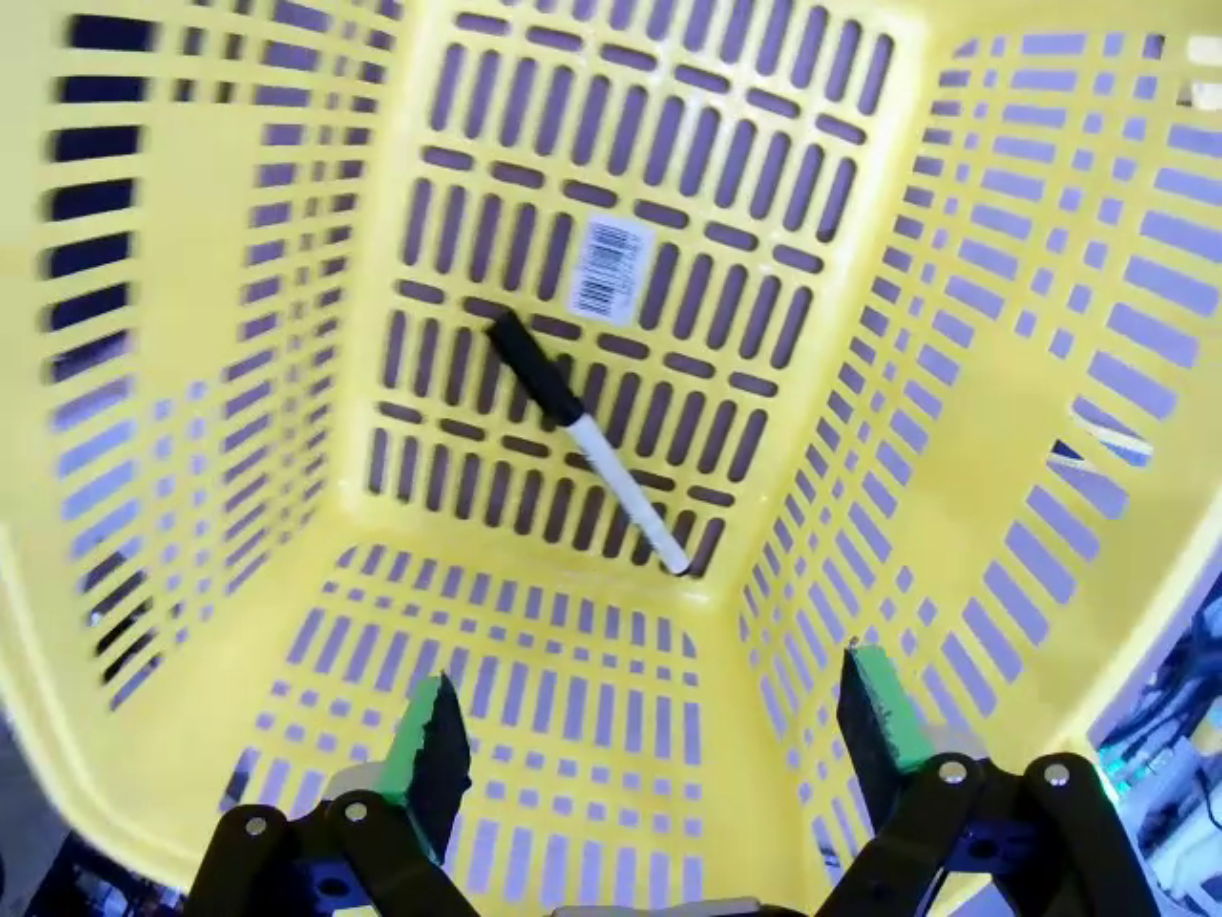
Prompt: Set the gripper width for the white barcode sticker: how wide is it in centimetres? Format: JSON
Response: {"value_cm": 2.5}

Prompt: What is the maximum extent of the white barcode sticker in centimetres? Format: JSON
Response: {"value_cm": 4.0}

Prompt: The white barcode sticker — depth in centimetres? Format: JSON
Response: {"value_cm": 25.4}

